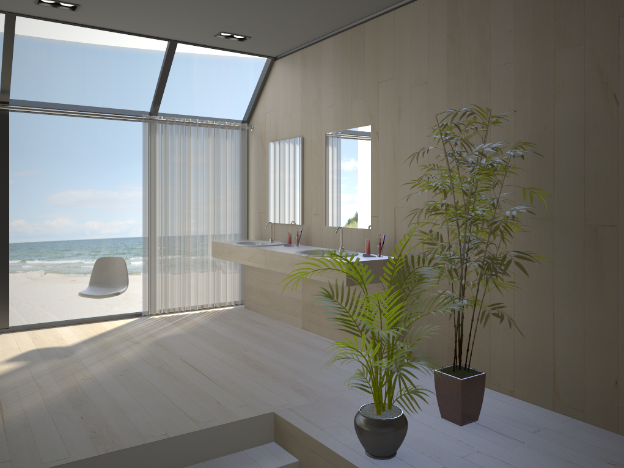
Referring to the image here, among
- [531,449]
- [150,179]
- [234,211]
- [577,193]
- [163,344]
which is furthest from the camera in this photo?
[234,211]

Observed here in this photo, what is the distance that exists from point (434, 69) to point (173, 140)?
2992 mm

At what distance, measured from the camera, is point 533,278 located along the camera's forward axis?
10.7ft

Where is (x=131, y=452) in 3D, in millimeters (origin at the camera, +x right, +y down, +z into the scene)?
(-889, 1074, 2737)

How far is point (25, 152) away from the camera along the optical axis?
46.2 feet

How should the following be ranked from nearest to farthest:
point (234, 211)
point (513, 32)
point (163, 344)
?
1. point (513, 32)
2. point (163, 344)
3. point (234, 211)

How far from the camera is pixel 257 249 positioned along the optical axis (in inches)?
199

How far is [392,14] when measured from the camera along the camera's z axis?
4.18 metres

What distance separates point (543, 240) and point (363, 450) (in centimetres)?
158

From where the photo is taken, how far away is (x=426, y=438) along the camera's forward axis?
2.84 meters

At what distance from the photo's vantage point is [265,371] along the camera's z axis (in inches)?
154

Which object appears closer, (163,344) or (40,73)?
(163,344)

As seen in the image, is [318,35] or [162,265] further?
[162,265]

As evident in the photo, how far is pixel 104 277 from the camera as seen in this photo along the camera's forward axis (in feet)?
17.1

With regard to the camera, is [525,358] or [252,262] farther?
[252,262]

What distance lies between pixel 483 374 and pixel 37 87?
14542 millimetres

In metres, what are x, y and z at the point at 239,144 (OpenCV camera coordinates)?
(-0.83, -1.02, 6.11)

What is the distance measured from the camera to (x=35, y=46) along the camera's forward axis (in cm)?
1402

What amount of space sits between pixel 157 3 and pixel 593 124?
322cm

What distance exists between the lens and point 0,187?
4944mm

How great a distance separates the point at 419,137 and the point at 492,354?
160 cm

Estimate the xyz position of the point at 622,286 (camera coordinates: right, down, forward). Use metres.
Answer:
(1.61, 0.27, 2.83)

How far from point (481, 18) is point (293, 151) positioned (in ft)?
7.91
